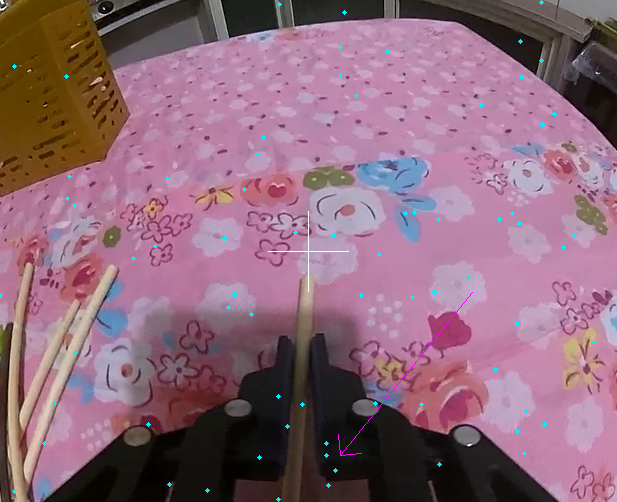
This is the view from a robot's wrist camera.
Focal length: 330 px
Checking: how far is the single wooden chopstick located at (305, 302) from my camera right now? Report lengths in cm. The camera is 13.2 cm from the single wooden chopstick located at (305, 302).
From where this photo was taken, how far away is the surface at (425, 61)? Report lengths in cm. It's 27.3 cm away.
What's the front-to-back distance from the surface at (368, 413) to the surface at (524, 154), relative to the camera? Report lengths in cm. The surface at (524, 154) is 11.2 cm farther back.
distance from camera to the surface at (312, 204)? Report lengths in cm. Maybe 16.7 cm.
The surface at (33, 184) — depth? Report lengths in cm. 21.7 cm.
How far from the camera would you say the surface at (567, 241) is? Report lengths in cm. Maybe 14.1 cm.
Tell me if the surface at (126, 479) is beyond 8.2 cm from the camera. no
